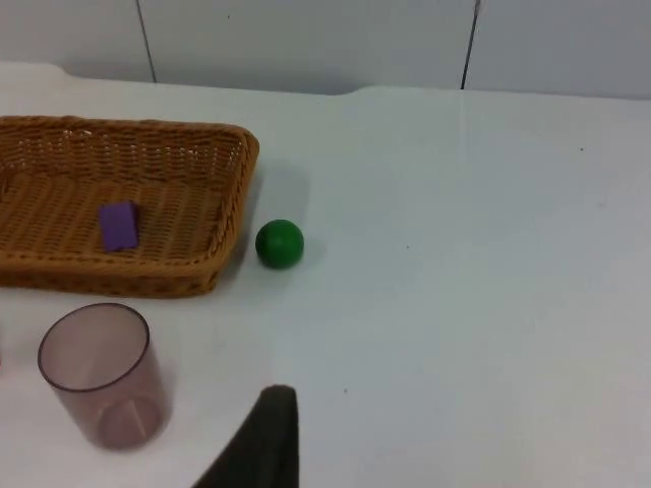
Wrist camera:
Prompt: Measured side to side, is the green ball larger than 6 centimeters? (Y/N)
Response: N

Prompt: Depth of the basket from the viewer?
Response: about 63.8 centimeters

Prompt: What depth does the camera see the green ball at?
Response: about 55.3 centimeters

Prompt: Could you tell me how long the cup is in the real world?
Response: about 10.3 centimeters

